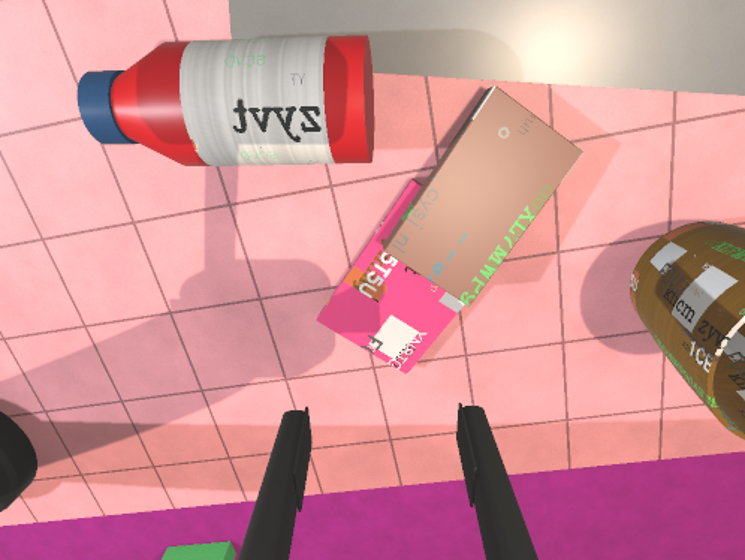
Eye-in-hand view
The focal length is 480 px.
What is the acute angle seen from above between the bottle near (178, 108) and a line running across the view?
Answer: about 2°
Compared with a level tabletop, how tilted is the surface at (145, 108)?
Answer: about 26°
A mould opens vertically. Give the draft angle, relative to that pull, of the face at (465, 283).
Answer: about 81°
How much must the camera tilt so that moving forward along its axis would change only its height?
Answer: about 23°
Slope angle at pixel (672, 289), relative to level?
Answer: about 86°
